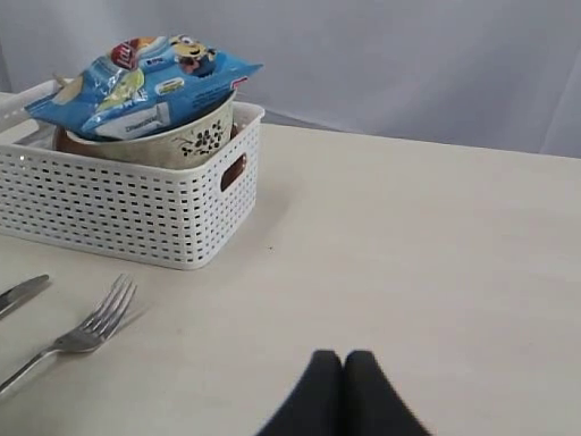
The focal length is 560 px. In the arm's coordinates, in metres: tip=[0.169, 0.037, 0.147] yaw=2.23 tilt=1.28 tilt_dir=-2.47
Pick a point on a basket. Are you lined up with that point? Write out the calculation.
Basket: pixel (112, 199)
Spot straight below the gripper: below the picture
Offset right in the picture ≈ -0.158 m
Offset up in the picture ≈ 0.277 m
Picture right, in the arm's axes = (cos(yaw), sin(yaw)) = (cos(2.23), sin(2.23)) = (-0.612, 0.790)
Picture up, in the arm's axes = (-sin(yaw), cos(yaw)) = (-0.790, -0.612)
Move = offset right * picture right + offset up * picture up = -0.158 * (-0.612, 0.790) + 0.277 * (-0.790, -0.612) = (-0.122, -0.294) m
Target = tip + move = (0.169, 0.037) + (-0.122, -0.294) = (0.047, -0.257) m
Distance to move = sqrt((-0.122)^2 + (-0.294)^2) = 0.318 m
Lined up (within 0.02 m)? 0.318 >= 0.02, so no
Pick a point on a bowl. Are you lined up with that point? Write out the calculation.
Bowl: pixel (165, 142)
Spot straight below the gripper: below the picture
Offset right in the picture ≈ -0.113 m
Offset up in the picture ≈ 0.277 m
Picture right, in the arm's axes = (cos(yaw), sin(yaw)) = (cos(2.23), sin(2.23)) = (-0.612, 0.790)
Picture up, in the arm's axes = (-sin(yaw), cos(yaw)) = (-0.790, -0.612)
Move = offset right * picture right + offset up * picture up = -0.113 * (-0.612, 0.790) + 0.277 * (-0.790, -0.612) = (-0.150, -0.259) m
Target = tip + move = (0.169, 0.037) + (-0.150, -0.259) = (0.019, -0.222) m
Distance to move = sqrt((-0.150)^2 + (-0.259)^2) = 0.299 m
Lined up (within 0.02 m)? 0.299 >= 0.02, so no
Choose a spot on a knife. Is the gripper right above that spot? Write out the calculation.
Knife: pixel (5, 304)
Spot straight below the gripper: below the picture
Offset right in the picture ≈ -0.229 m
Offset up in the picture ≈ 0.222 m
Picture right, in the arm's axes = (cos(yaw), sin(yaw)) = (cos(2.23), sin(2.23)) = (-0.612, 0.790)
Picture up, in the arm's axes = (-sin(yaw), cos(yaw)) = (-0.790, -0.612)
Move = offset right * picture right + offset up * picture up = -0.229 * (-0.612, 0.790) + 0.222 * (-0.790, -0.612) = (-0.035, -0.317) m
Target = tip + move = (0.169, 0.037) + (-0.035, -0.317) = (0.134, -0.280) m
Distance to move = sqrt((-0.035)^2 + (-0.317)^2) = 0.319 m
Lined up (within 0.02 m)? 0.319 >= 0.02, so no
